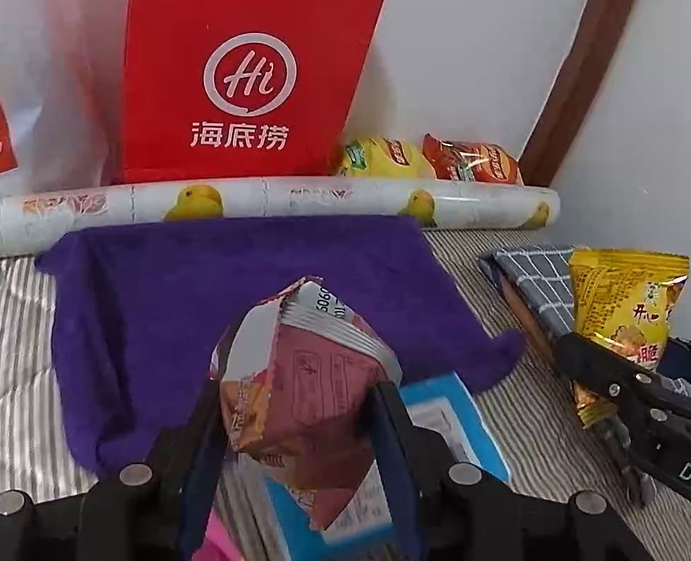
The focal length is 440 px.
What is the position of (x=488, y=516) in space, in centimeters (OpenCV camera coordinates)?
(2.6, 4.0, 6.4)

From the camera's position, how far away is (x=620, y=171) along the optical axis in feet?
2.032

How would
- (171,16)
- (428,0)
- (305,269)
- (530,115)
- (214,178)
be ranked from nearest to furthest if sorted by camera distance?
(171,16)
(214,178)
(305,269)
(428,0)
(530,115)

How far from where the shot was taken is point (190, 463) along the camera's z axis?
0.252ft

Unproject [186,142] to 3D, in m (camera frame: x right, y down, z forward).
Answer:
(-0.147, -0.131, 0.376)

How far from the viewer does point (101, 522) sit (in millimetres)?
55

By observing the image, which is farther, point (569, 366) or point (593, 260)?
point (593, 260)

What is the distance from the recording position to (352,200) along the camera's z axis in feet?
1.438

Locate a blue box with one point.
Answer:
[454, 428]

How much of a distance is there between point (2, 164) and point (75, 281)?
0.130 m

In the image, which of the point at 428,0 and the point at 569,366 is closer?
the point at 569,366

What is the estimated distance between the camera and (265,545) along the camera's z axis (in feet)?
0.739

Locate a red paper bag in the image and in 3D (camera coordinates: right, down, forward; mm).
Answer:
[246,68], at (-83, -186, 342)

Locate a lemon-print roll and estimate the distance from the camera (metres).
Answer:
(221, 209), 0.373 metres

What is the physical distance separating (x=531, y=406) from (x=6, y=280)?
1.629 ft

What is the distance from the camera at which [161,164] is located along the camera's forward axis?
38.1 cm

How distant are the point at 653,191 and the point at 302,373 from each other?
71.4 centimetres

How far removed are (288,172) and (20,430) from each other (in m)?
0.349

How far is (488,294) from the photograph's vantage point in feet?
1.590

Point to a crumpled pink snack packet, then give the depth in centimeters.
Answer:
(306,393), 10.4 centimeters

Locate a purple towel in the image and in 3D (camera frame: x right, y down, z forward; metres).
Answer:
(179, 315), at (-0.131, 0.028, 0.327)

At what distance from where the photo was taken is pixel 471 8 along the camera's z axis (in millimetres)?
502
